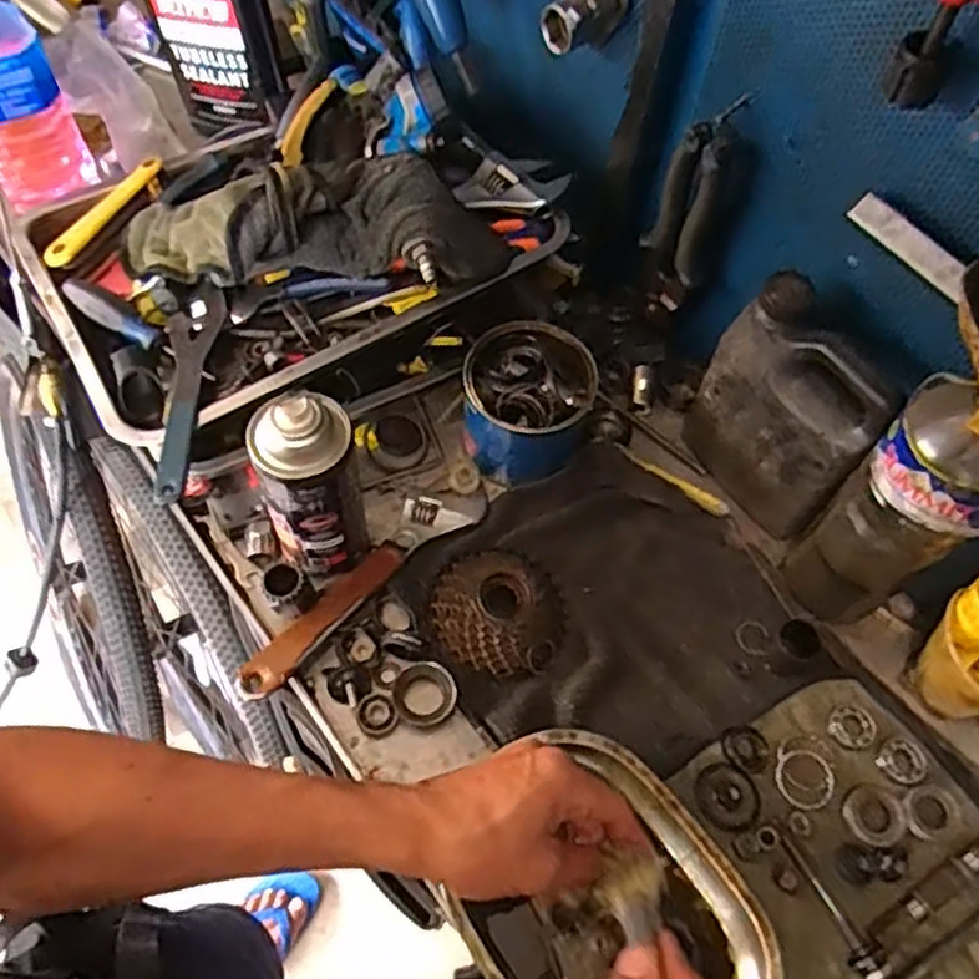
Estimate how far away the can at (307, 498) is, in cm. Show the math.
Endpoints: (284, 394), (343, 572)
Physical size ≈ 12.8 cm
Size in pixels = √((343 − 284)² + (572 − 394)²) = 188 px
Focal length ≈ 820 px
Depth = focal length × physical size ÷ size in pixels = 820 × 12.8 ÷ 188 = 55.8 cm
